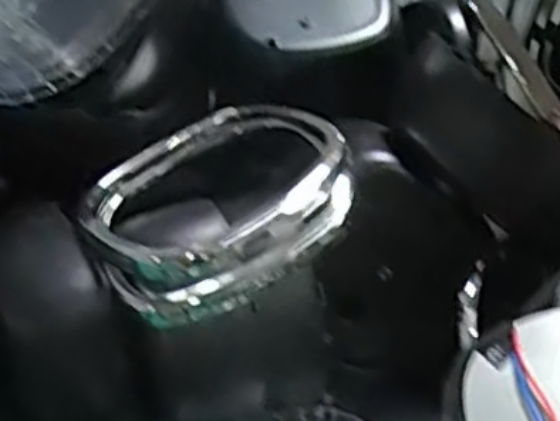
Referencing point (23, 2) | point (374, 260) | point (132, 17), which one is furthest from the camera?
point (132, 17)

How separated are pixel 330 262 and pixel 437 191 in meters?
0.079

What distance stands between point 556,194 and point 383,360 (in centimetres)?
14.9

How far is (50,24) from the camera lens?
60.1cm

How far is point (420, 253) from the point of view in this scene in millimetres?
560

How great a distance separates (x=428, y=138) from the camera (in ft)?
1.804

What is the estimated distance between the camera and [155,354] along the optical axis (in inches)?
19.89

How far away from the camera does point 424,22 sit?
2.328ft

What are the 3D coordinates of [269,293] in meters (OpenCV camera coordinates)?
(-0.006, 0.047, 0.506)

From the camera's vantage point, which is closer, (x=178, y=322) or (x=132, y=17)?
(x=178, y=322)

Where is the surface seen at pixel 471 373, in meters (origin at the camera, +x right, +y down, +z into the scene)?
(0.089, 0.076, 0.413)

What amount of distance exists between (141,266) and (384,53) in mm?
242

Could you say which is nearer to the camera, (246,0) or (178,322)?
(178,322)

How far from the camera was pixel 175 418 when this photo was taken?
1.687 ft

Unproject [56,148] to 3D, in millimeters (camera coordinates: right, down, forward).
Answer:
(-138, -38, 566)

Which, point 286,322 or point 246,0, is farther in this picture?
point 246,0

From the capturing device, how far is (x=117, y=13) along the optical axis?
0.626 meters

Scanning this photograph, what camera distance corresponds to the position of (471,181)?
1.807ft

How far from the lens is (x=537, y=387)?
1.321 feet

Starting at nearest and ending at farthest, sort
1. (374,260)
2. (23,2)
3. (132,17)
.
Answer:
(23,2)
(374,260)
(132,17)

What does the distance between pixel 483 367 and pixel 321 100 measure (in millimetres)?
275

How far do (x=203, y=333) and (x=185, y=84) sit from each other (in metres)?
0.192

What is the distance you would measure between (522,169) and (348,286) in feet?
0.419
